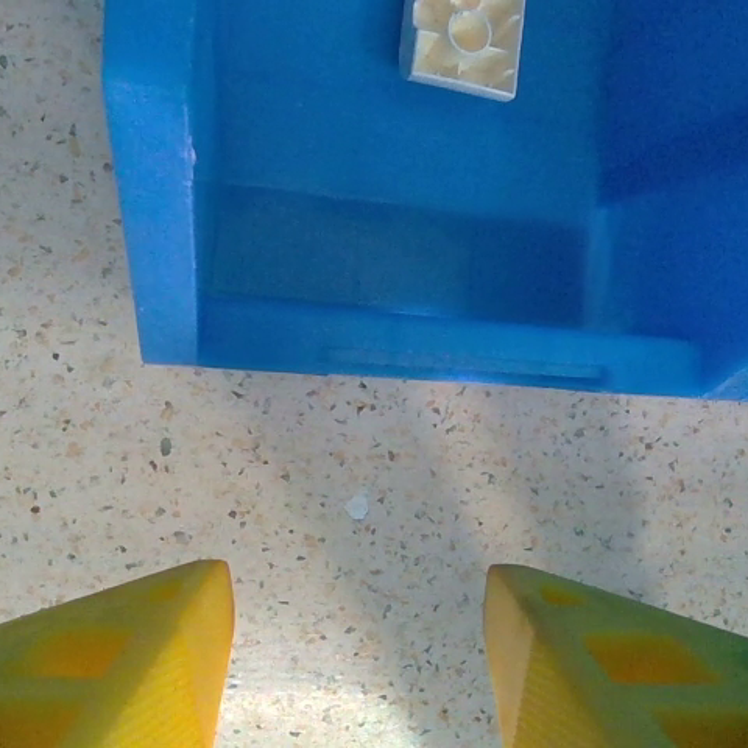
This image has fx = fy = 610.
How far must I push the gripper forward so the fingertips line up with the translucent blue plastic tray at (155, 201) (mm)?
About 25 mm along the axis.
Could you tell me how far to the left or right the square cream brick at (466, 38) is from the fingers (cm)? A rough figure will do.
Approximately 3 cm right.
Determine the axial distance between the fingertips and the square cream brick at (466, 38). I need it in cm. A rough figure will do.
About 13 cm, forward only.
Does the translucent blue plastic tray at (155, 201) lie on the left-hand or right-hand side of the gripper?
left
